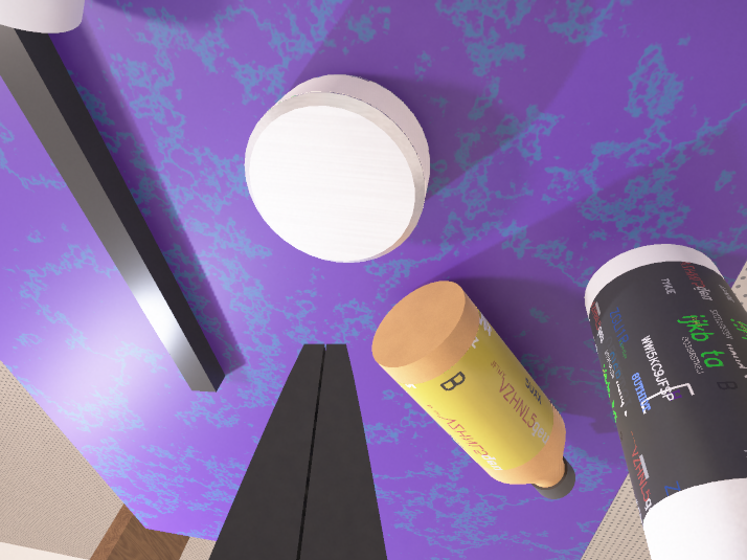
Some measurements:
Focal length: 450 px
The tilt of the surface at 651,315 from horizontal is 90 degrees.
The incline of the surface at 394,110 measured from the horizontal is 90 degrees.
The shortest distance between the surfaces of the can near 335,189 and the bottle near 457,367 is 4.5 cm.
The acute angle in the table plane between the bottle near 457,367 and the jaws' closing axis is 52 degrees.
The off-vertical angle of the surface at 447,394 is 82 degrees.
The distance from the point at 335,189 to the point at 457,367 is 10.8 cm.
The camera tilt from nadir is 40 degrees.
